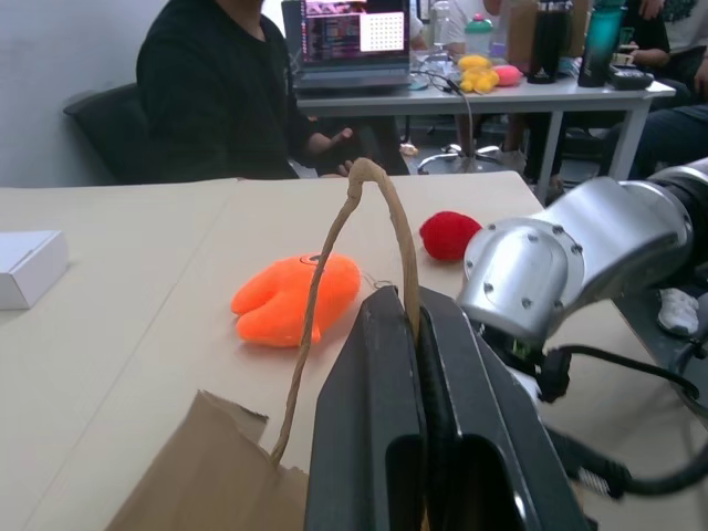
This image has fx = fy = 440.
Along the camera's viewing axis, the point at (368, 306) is 7.8 cm out.
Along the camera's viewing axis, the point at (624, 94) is 99.4 cm out.
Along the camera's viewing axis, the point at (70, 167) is 89.1 cm out.
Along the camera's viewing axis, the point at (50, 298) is 46.9 cm out.
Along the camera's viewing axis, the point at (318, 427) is 6.0 cm out.
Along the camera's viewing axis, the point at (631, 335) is 37.0 cm out.
